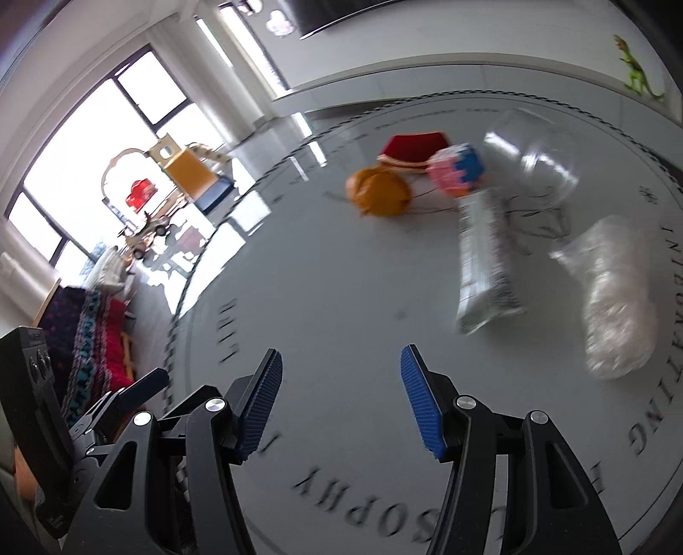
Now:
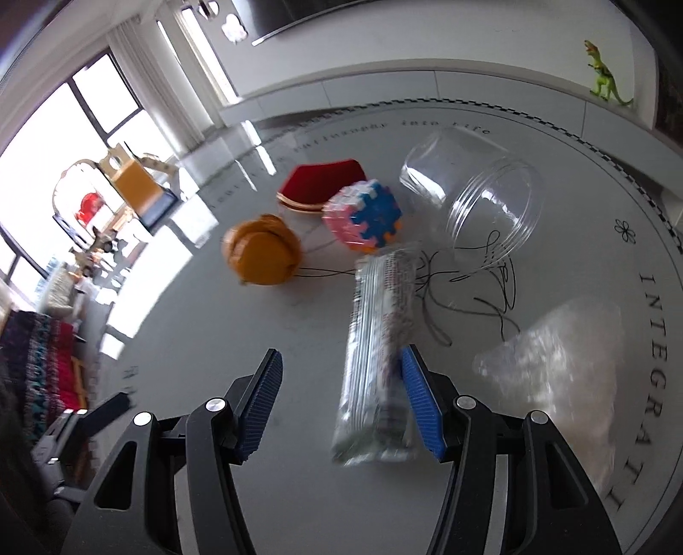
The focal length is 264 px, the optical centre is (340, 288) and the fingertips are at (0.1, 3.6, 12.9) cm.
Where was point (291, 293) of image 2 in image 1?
[404, 224]
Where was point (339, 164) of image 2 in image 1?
[428, 135]
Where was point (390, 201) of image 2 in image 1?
[476, 160]
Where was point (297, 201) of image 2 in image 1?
[400, 160]
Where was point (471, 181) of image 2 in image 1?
[534, 143]
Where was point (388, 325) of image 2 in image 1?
[494, 228]
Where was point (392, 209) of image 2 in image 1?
[478, 166]
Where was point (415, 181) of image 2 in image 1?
[496, 143]
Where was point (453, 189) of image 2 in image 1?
[523, 148]
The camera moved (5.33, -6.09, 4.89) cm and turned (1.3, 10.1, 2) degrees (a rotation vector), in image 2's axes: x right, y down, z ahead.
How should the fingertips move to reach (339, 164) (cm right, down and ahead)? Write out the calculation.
Same point in image 1: (428, 135)
Lens distortion: too large to triangulate
Depth by eye ≈ 22.8 cm
Right of the camera ≈ -0.2 cm
Down from the camera ≈ -11.6 cm
Offset = (right, down, depth) − fingertips = (-0.2, -11.6, 22.8) − (0.1, 3.6, 12.9) = (-0.3, -15.2, 9.9) cm
Would the fingertips close on that exact spot? no
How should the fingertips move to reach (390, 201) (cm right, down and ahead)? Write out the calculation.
Same point in image 1: (476, 160)
Lens distortion: too large to triangulate
Depth by eye ≈ 17.9 cm
Right of the camera ≈ 3.5 cm
Down from the camera ≈ -6.2 cm
Offset = (right, down, depth) − fingertips = (3.5, -6.2, 17.9) − (0.1, 3.6, 12.9) = (3.4, -9.8, 5.0) cm
Would the fingertips close on that exact spot? no
